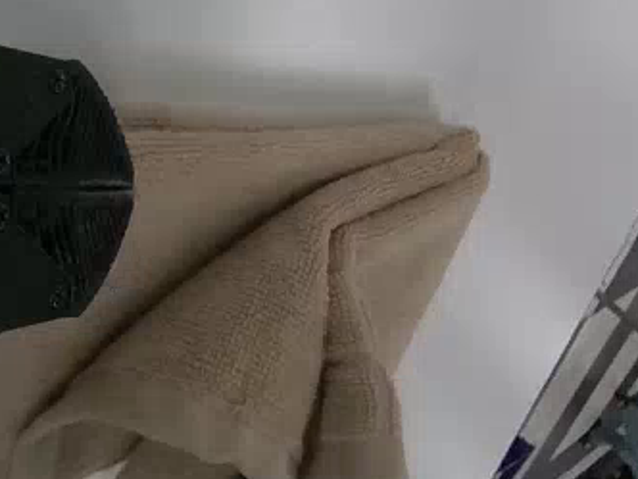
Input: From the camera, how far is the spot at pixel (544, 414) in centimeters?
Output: 490.8 cm.
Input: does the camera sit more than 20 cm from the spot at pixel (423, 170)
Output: Yes.
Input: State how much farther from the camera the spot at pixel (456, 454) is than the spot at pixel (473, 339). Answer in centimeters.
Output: 17.2 cm.
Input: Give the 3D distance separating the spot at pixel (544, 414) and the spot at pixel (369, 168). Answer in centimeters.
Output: 495.0 cm.
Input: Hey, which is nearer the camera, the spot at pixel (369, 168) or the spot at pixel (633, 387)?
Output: The spot at pixel (369, 168).
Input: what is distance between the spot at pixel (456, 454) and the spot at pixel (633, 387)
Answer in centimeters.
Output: 628.2 cm.
